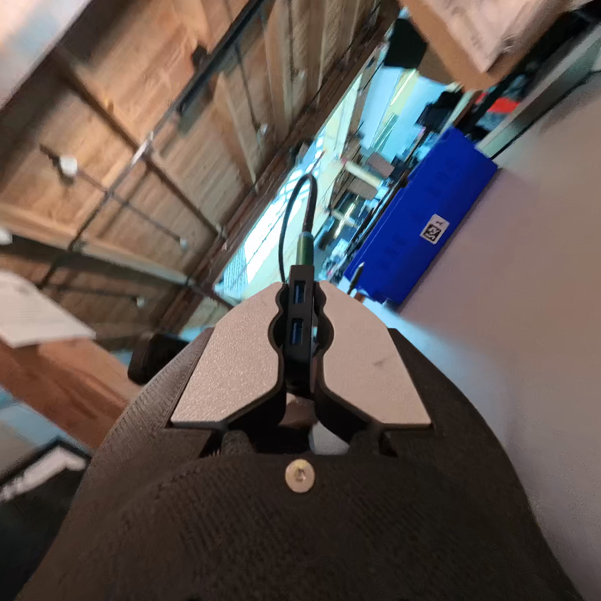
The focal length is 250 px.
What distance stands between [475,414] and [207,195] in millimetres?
5098

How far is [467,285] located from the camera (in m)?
0.274

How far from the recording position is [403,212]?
0.408 m

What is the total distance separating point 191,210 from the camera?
4362 millimetres

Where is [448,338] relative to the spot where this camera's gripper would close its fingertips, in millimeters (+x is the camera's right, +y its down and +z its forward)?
(145, 45, 103)

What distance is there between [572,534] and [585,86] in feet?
1.527

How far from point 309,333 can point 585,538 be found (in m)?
0.127

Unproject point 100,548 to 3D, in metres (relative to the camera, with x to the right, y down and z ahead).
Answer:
(-0.032, 0.040, 0.041)

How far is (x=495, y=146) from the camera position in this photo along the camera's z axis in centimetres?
48.8

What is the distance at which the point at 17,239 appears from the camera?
7.478 feet

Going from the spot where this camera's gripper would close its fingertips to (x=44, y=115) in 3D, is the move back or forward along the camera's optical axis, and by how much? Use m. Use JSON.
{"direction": "forward", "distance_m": 1.870}

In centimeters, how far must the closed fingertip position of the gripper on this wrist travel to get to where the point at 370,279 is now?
30.4

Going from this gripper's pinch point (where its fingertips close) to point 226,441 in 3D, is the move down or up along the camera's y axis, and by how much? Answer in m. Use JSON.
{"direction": "down", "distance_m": 0.041}

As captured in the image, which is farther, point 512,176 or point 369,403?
point 512,176

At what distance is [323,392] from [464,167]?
18.62 inches

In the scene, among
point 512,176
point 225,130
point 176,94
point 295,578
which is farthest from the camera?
point 225,130

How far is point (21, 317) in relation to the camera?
0.803m

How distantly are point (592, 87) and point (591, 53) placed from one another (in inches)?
4.53

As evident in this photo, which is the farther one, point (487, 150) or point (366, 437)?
point (487, 150)

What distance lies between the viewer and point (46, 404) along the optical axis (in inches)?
28.94

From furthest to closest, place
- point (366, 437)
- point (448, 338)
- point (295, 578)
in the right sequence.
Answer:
point (448, 338) > point (366, 437) > point (295, 578)

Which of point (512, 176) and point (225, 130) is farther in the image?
point (225, 130)

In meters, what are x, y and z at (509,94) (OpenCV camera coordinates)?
(2.402, -2.370, 2.899)

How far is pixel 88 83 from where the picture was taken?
1908mm

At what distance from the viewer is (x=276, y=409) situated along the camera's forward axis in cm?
7.3

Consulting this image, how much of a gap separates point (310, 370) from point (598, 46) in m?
0.568

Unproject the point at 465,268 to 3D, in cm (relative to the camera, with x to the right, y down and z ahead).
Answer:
(19.7, -3.8, 30.2)
